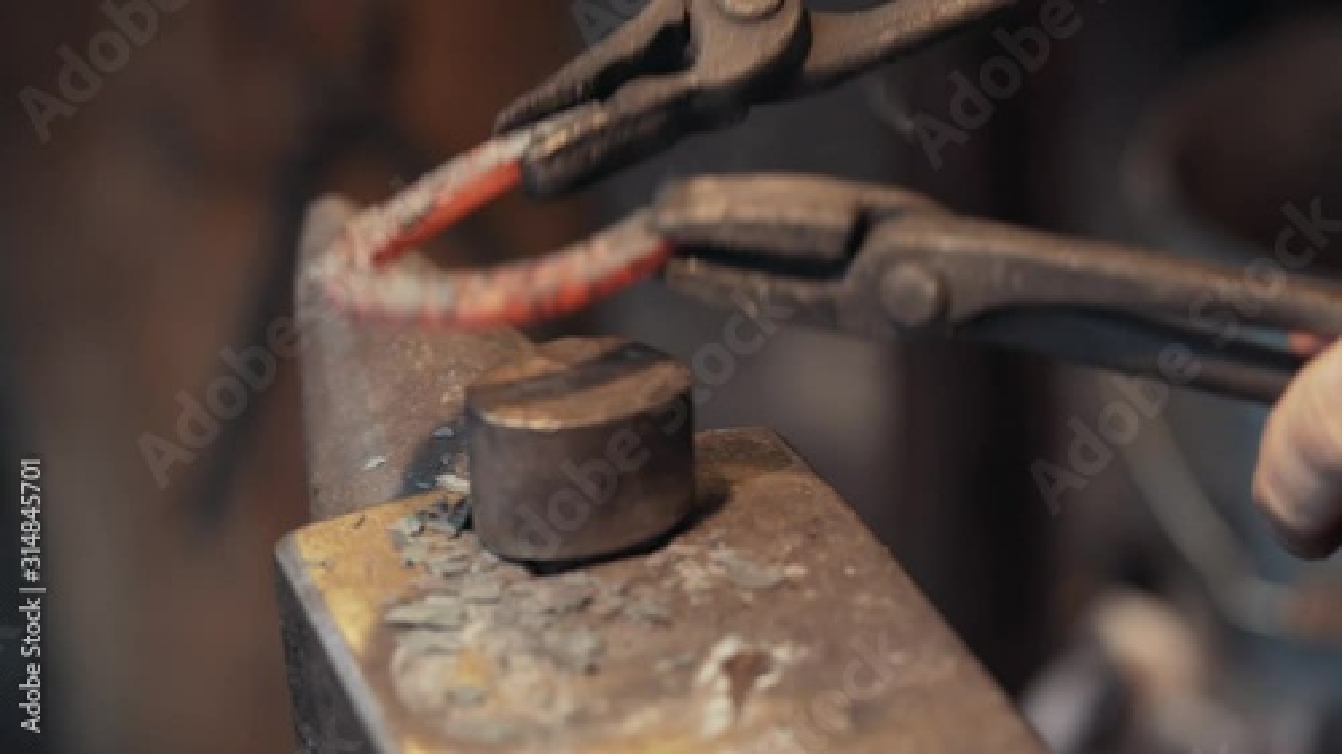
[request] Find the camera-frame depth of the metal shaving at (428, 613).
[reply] 0.463m.
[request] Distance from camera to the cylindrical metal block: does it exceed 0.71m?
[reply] Nope.
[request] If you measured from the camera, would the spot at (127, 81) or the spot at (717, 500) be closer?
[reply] The spot at (717, 500).
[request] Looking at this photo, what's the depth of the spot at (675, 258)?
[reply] 0.451m.
